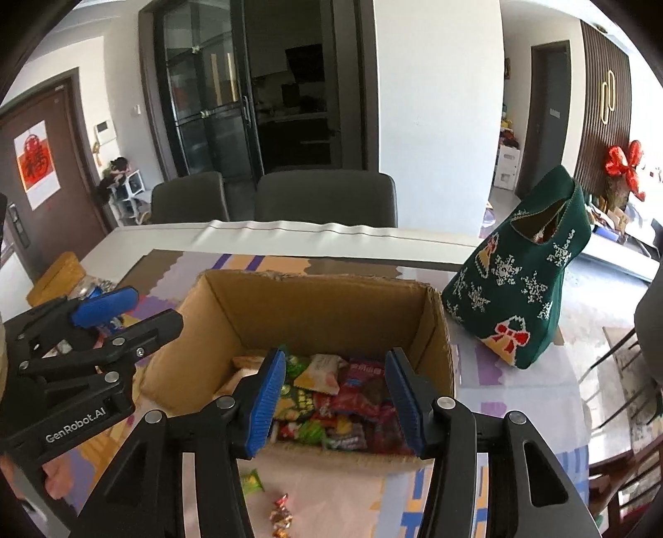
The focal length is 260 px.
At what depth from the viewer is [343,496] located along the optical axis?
0.20 metres

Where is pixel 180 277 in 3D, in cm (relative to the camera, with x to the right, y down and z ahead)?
(-34.2, -1.8, 48.9)

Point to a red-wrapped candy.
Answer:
[281, 513]

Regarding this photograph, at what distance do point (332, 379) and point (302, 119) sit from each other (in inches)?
127.99

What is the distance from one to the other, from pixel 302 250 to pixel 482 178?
1.08 metres

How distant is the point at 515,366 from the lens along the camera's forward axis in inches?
10.70

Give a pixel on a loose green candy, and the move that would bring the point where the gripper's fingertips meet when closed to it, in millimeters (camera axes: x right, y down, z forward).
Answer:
(250,482), offset (-91, 173, 71)

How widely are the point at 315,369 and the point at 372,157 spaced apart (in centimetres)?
114.7

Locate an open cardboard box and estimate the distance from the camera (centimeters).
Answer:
(314,306), 24.9 centimeters

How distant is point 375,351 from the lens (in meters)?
0.29

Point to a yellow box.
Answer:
(57, 272)

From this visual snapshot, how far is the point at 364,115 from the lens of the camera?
1029mm

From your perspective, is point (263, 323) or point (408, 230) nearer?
point (263, 323)

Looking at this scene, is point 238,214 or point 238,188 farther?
point 238,214

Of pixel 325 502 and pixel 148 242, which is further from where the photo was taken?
pixel 148 242

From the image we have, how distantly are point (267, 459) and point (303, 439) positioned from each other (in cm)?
5.6

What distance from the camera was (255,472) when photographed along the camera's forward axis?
21.2cm

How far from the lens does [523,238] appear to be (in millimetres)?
211

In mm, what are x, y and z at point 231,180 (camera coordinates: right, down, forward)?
(-718, -721, 1551)

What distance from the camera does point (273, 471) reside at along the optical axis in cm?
22.2

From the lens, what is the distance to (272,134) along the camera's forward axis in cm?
287.5
